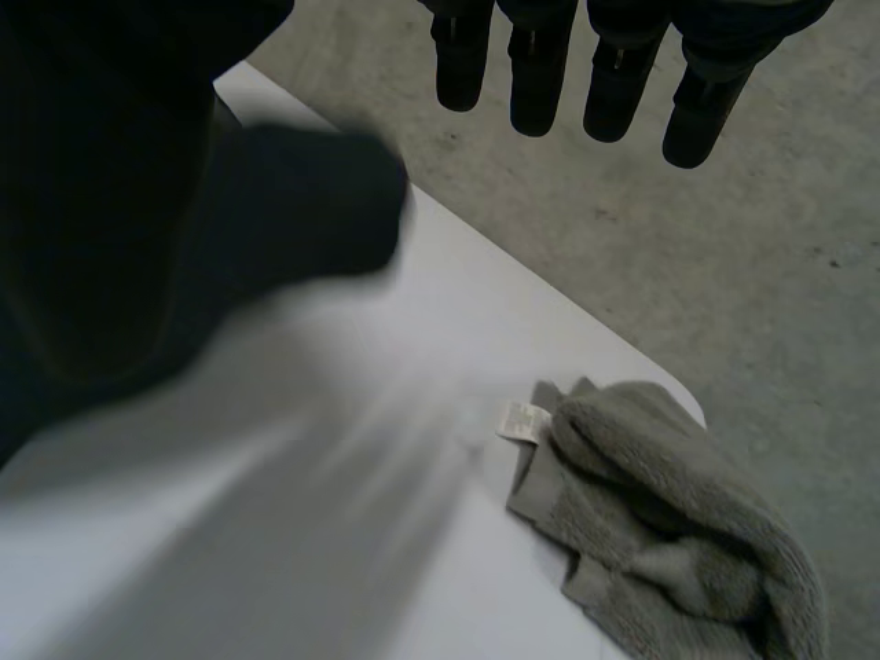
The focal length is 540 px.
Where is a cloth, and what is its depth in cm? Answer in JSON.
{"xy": [692, 571], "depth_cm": 29.9}
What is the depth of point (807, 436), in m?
0.67
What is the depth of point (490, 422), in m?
0.38
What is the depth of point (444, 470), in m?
0.32
